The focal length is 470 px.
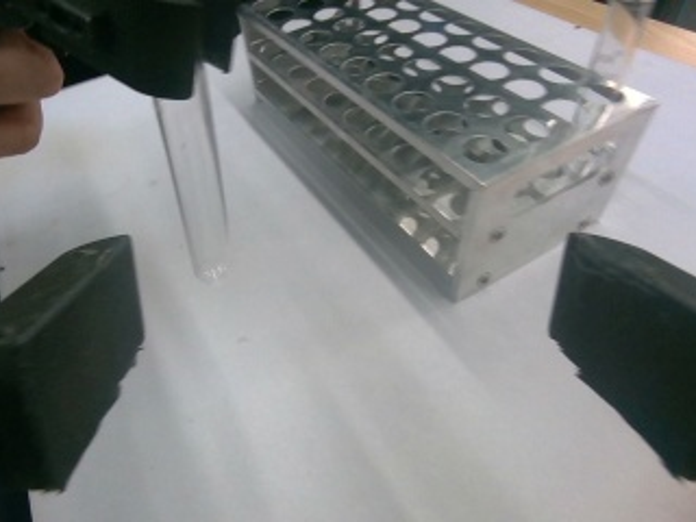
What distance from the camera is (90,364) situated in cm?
7.2

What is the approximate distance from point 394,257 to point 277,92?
15.8cm

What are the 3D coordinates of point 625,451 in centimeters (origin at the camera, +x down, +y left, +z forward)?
(7.3, -10.6, 18.8)

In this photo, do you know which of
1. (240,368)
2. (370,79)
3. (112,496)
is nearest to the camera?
(112,496)

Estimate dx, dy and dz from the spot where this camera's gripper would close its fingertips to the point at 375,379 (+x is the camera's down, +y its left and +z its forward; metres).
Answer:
(0.046, -0.011, 0.098)

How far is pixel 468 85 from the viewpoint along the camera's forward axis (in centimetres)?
23.1

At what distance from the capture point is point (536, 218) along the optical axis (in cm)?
22.5

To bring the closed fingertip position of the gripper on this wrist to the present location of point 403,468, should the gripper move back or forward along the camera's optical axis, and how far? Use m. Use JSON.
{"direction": "forward", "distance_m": 0.072}

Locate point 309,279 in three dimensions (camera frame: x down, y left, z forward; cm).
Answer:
(1.0, 2.1, 25.0)

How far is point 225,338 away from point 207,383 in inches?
0.98

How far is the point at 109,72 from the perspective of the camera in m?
0.109

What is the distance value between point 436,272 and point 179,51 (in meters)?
0.170

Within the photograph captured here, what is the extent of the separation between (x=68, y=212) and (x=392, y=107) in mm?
219

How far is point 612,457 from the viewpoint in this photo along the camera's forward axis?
187 mm

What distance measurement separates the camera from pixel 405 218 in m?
0.249

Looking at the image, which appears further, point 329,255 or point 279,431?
point 329,255

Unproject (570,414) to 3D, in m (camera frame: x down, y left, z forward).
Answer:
(0.062, -0.090, 0.198)

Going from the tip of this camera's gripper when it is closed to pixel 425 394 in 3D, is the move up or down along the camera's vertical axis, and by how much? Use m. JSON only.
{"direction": "down", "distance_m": 0.051}

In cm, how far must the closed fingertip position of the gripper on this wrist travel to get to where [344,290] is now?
13.2

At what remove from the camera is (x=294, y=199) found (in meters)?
0.294

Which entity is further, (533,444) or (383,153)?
(383,153)

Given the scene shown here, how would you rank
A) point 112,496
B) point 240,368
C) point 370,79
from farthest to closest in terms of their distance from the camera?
point 370,79 > point 240,368 > point 112,496

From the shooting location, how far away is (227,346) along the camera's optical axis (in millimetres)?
224

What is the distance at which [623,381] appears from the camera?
78 mm

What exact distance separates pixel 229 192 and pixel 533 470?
0.739 feet

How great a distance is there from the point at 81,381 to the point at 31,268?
243 mm

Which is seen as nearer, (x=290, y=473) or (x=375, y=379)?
(x=290, y=473)
